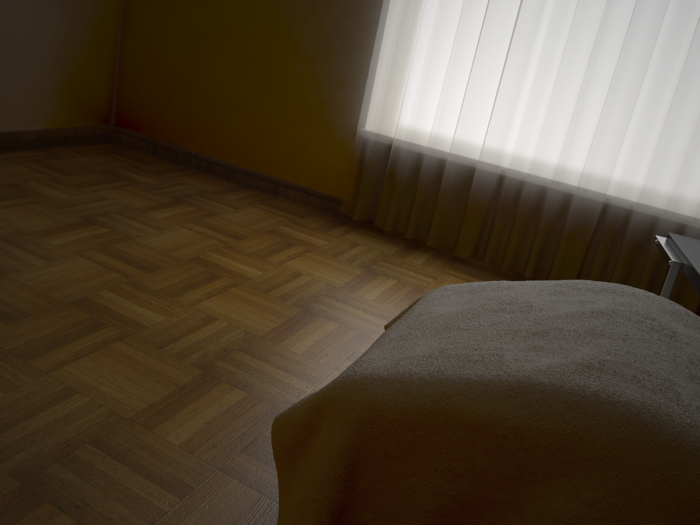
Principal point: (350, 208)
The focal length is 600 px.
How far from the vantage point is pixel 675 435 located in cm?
80

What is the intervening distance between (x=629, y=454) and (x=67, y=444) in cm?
107

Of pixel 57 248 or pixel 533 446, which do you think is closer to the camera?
pixel 533 446

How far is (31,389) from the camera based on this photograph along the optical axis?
1395 mm

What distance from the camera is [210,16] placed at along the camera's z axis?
330 cm

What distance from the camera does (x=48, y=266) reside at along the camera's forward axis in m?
2.00

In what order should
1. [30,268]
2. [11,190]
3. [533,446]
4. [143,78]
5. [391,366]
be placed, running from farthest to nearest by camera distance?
[143,78]
[11,190]
[30,268]
[391,366]
[533,446]

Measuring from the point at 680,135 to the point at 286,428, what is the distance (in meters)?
2.00

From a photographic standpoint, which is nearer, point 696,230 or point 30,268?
point 30,268

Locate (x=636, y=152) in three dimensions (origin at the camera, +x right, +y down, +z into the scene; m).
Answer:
(1.15, -0.22, 2.42)

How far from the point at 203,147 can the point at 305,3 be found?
1.02 m

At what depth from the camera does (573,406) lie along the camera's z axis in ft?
2.77

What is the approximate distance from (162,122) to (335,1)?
4.31 ft

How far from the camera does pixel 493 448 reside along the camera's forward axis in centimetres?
89

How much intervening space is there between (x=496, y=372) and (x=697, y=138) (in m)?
1.83

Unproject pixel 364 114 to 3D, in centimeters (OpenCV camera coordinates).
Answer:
(7, -45, 291)

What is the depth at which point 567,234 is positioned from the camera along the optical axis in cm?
256

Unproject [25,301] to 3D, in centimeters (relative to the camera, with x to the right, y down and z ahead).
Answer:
(-95, 27, 176)

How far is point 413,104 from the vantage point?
109 inches

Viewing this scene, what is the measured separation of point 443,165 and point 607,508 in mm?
2071

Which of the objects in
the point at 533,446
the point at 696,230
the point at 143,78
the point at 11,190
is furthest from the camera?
the point at 143,78

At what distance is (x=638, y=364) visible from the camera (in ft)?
3.09

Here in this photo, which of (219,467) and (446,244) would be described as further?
(446,244)
